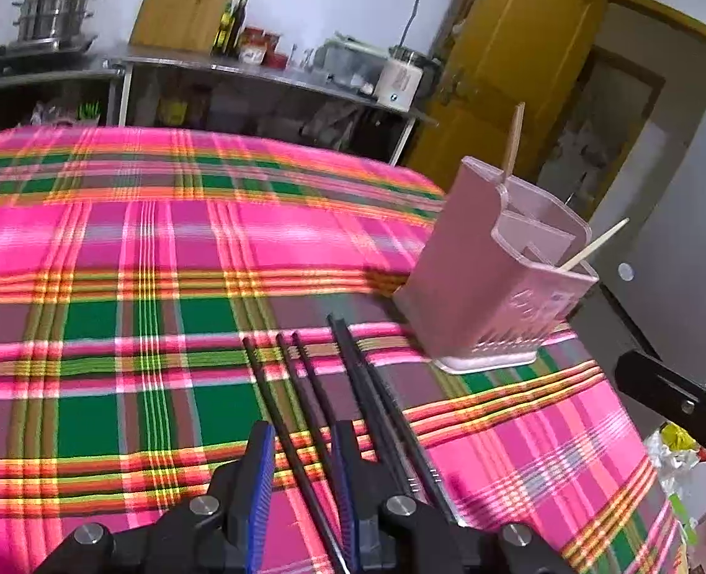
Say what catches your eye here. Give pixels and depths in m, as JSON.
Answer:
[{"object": "pink divided utensil holder", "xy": [491, 278], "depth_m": 0.254}, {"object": "pink plaid tablecloth", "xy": [63, 272], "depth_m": 0.215}]

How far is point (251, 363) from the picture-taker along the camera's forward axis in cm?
22.5

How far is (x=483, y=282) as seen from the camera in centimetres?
26.0

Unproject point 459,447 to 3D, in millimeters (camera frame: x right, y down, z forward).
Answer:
(75, 106, 236)

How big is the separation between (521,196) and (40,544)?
42.7cm

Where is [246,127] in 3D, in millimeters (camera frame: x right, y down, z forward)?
(-418, -671, 1441)

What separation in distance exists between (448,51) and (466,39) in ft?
0.453

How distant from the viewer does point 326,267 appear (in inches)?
13.21

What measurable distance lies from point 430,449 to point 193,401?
0.149m

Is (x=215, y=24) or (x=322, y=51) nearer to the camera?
(x=215, y=24)

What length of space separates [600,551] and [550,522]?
7.1 cm

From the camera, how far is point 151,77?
1.097m

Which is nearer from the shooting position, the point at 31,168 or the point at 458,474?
the point at 458,474

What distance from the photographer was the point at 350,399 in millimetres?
234

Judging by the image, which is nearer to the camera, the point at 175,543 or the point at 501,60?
the point at 175,543

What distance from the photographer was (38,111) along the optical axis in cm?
78.5

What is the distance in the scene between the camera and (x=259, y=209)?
37.1 cm

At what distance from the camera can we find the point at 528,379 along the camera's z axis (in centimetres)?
33.1
